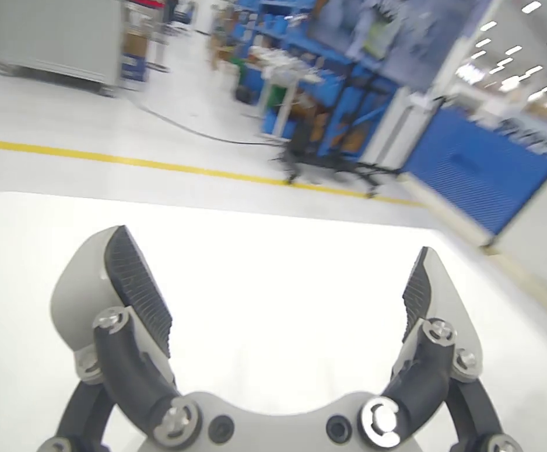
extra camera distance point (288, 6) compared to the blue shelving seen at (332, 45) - 1.74 meters
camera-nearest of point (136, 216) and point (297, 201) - point (136, 216)
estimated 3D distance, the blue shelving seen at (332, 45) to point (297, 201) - 1.17 meters
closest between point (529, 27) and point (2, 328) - point (2, 328)
